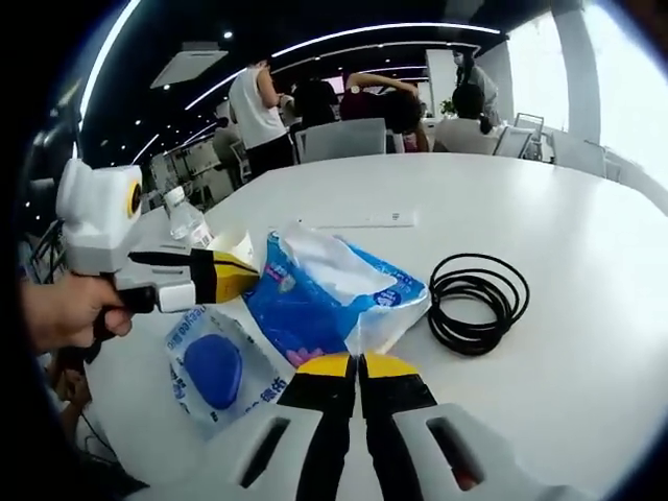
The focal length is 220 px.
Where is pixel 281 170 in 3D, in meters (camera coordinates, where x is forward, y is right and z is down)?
(1.005, -0.350, -0.420)

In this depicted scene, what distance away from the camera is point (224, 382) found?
181 mm

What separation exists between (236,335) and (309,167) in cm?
83.9

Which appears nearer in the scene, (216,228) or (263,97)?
(216,228)

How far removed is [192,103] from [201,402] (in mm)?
5791

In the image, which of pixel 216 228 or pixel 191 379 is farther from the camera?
pixel 216 228

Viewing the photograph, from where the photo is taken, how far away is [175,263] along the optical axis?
0.485 feet

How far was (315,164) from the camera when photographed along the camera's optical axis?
3.143 feet

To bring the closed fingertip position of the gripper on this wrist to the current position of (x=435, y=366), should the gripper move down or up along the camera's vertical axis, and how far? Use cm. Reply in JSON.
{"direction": "down", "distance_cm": 5.4}

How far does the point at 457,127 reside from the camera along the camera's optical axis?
105.1cm

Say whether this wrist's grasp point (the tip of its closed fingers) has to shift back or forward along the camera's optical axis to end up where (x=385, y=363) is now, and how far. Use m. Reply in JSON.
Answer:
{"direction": "back", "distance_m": 0.031}

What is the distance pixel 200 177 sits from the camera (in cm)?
367.4

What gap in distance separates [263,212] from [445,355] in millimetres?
553

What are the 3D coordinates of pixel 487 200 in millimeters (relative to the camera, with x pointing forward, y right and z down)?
(434, 318, -126)

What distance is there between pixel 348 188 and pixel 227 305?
0.439 m

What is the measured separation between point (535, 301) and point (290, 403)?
0.298 metres

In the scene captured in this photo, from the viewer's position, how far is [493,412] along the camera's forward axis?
0.423ft

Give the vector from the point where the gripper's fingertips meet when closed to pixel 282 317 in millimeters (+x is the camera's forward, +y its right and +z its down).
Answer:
(15, -59, -12)

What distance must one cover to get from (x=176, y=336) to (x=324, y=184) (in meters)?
0.582

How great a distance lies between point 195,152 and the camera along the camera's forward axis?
3847 millimetres

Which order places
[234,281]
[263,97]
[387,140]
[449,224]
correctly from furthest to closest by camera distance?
[263,97], [387,140], [449,224], [234,281]

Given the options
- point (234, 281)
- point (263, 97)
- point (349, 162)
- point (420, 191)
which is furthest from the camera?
point (263, 97)

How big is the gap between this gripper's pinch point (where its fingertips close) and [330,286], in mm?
44

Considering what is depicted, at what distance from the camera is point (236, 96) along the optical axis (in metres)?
1.170

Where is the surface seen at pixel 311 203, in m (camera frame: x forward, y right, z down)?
(0.554, -0.103, -0.134)

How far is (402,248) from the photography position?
1.119ft
